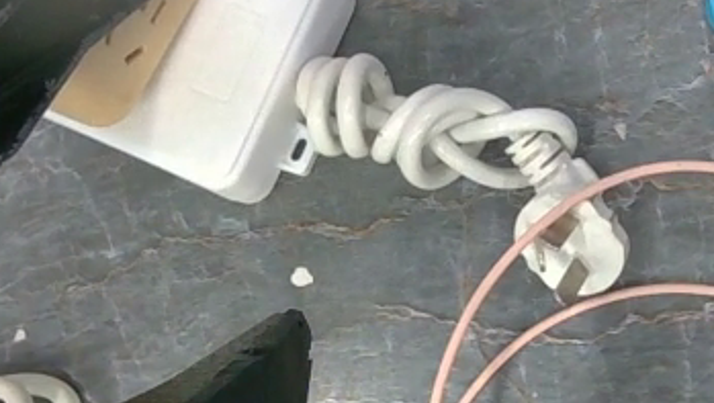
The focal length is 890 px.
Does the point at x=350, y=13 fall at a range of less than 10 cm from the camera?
Nope
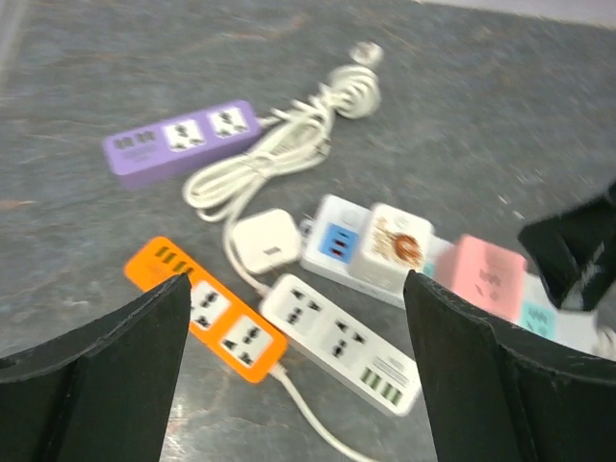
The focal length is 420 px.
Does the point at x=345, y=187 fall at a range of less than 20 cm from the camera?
Nope
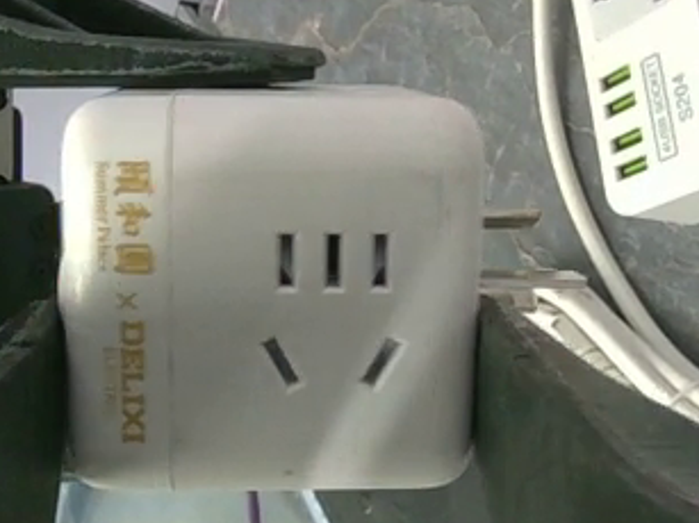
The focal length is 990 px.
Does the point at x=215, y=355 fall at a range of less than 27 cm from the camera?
Yep
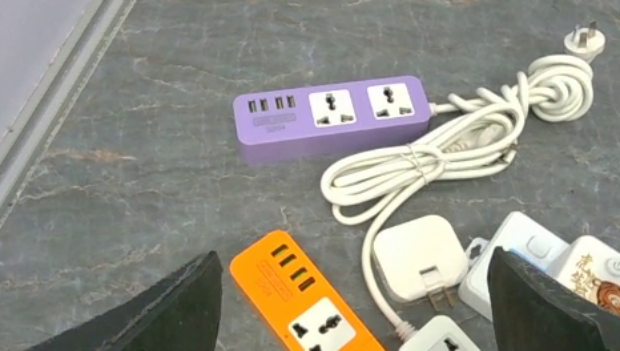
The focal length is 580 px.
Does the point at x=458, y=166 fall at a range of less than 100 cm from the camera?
Yep
